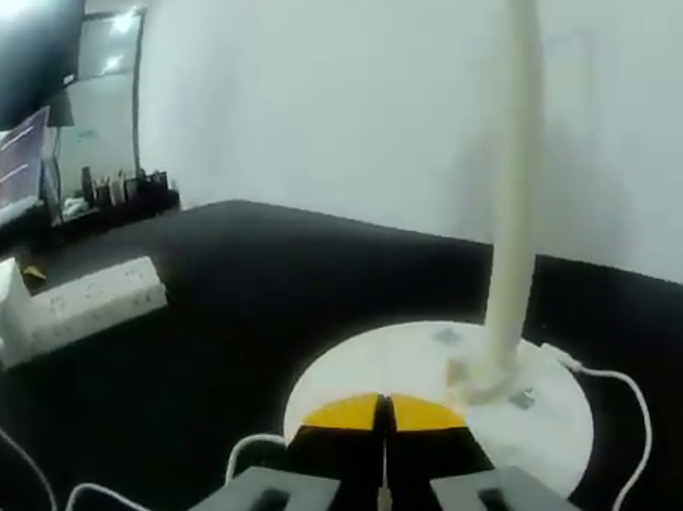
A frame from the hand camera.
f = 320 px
is the table at (279, 294) closer than 0.68 metres to the camera
1. No
2. Yes
2.
is the lamp stem at (513, 145) closer than 0.2 metres to the camera
1. Yes
2. No
1.
is point (193, 459) closer than 0.2 metres to the camera
1. Yes
2. No
1.
is point (148, 99) closer than 3 metres to the camera
1. No
2. Yes
2.
is point (269, 78) closer than 0.4 metres to the camera
1. No
2. Yes
1.
is point (388, 301) closer than 0.4 metres to the camera
1. Yes
2. No
1.
